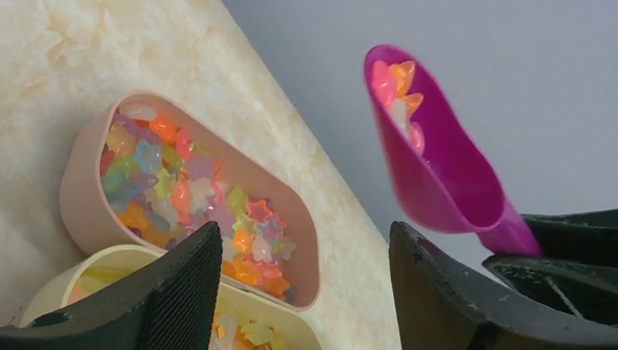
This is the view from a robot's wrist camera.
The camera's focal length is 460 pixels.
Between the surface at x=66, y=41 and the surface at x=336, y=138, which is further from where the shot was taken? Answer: surface at x=336, y=138
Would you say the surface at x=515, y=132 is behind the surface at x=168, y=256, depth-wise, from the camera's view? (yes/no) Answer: yes
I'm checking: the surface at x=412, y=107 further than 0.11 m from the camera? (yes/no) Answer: yes
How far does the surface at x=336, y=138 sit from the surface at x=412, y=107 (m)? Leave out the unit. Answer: 0.380
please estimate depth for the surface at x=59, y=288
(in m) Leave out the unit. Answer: 0.184
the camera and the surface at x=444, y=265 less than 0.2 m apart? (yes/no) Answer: yes
